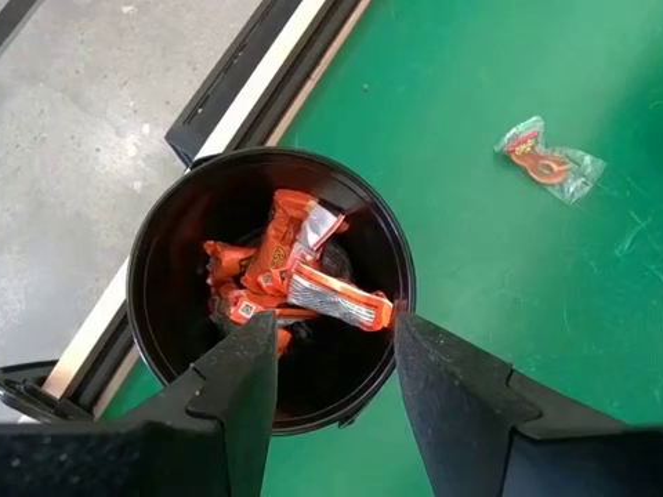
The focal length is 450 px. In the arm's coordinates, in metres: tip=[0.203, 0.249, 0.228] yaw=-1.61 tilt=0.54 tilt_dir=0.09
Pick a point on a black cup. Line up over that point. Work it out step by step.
Black cup: pixel (268, 291)
Where the gripper would land: (337, 334)
Error right in the image ≈ -0.044 m
Error up in the image ≈ 0.027 m
Image right, in the arm's axes = (cos(yaw), sin(yaw)) = (cos(-1.61), sin(-1.61)) = (-0.039, -0.999)
Image up, in the arm's axes = (-sin(yaw), cos(yaw)) = (0.999, -0.039)
Move = error right · image right + error up · image up = -0.044 · (-0.039, -0.999) + 0.027 · (0.999, -0.039) = (0.029, 0.043) m
Goal = tip + move = (0.203, 0.249) + (0.029, 0.043) = (0.232, 0.292) m
Length of the move = √(0.029² + 0.043²) = 0.052 m
Already lined up (within 0.02 m)? 0.052 ≥ 0.02, so no
